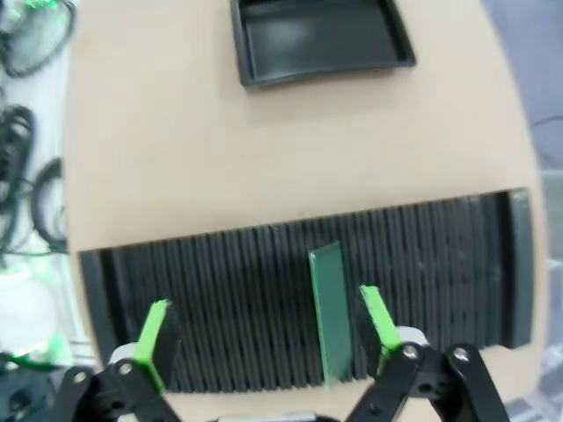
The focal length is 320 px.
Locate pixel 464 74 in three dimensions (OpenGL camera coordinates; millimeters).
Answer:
(216, 172, -311)

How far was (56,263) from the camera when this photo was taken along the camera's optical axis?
1.577 feet

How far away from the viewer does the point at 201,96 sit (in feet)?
1.101

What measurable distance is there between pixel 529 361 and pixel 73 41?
798mm

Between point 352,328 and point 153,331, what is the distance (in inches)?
9.16

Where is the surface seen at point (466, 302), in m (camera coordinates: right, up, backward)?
(0.192, -0.089, -0.288)

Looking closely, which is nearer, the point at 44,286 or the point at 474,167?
the point at 474,167

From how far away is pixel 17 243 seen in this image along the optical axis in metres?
0.491

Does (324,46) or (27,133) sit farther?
(27,133)

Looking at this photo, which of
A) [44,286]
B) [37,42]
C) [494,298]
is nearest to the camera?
[494,298]

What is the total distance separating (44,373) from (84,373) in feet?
2.123

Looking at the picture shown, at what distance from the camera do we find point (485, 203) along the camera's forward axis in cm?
28.9

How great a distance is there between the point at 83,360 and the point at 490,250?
27.05 inches

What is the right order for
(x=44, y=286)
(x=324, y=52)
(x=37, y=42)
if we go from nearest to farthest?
1. (x=324, y=52)
2. (x=44, y=286)
3. (x=37, y=42)

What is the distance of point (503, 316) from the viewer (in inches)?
11.01

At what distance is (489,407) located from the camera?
0.064 m

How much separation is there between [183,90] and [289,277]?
24.2 cm

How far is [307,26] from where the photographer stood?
32.7 cm

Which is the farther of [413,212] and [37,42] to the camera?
[37,42]

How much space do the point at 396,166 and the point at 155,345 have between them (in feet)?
0.949

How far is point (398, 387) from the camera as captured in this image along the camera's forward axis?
0.256 feet

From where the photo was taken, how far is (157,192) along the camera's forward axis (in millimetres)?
336

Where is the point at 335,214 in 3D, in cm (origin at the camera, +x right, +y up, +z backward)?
(5.3, 0.3, -32.2)
